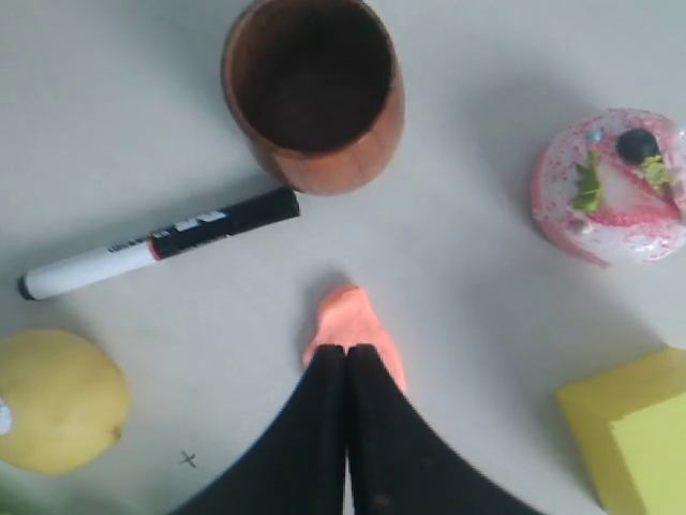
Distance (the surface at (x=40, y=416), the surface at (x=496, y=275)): 209 mm
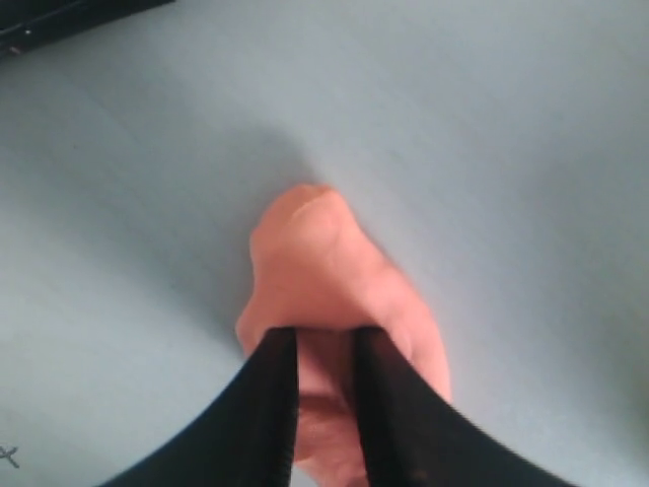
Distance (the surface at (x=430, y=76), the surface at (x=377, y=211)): 33 mm
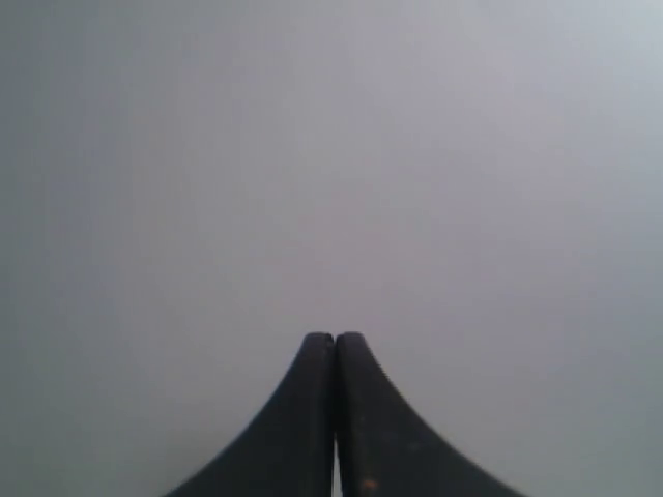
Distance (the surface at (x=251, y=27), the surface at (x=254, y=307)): 223 mm
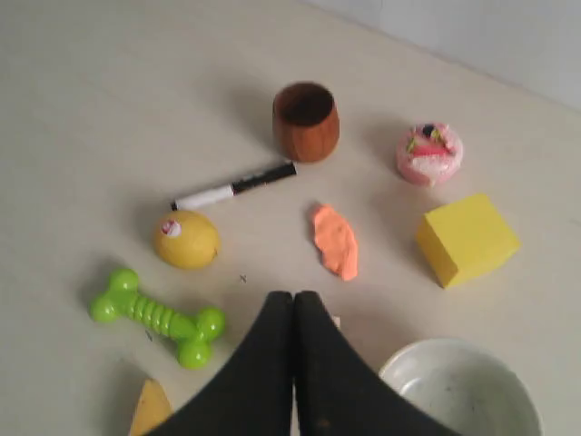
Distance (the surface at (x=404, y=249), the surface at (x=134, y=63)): 444 mm
